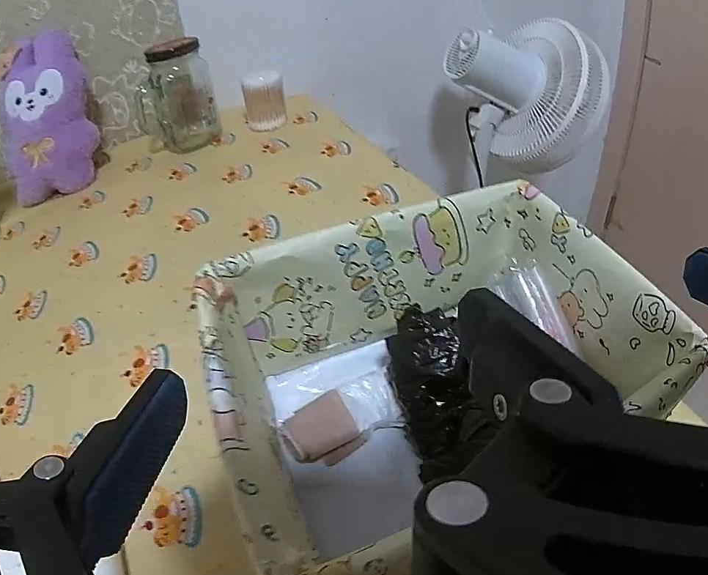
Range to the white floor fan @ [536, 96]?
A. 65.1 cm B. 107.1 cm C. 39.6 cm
A. 65.1 cm
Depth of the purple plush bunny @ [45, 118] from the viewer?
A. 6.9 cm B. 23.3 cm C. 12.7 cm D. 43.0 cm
D. 43.0 cm
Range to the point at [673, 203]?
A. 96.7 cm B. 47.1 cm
A. 96.7 cm
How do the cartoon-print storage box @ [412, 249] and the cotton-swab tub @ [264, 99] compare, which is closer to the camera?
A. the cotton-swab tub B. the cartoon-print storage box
B. the cartoon-print storage box
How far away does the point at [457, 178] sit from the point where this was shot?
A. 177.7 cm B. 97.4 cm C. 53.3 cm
B. 97.4 cm
